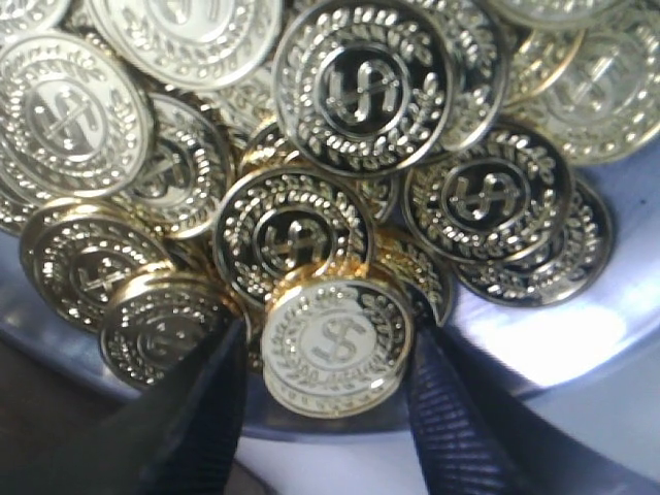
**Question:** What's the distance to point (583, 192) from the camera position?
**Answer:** 10.5 cm

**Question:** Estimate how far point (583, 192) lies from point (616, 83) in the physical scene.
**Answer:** 2.2 cm

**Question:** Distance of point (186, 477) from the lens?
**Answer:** 7.6 cm

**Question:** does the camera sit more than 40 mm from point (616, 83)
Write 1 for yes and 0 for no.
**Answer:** 1

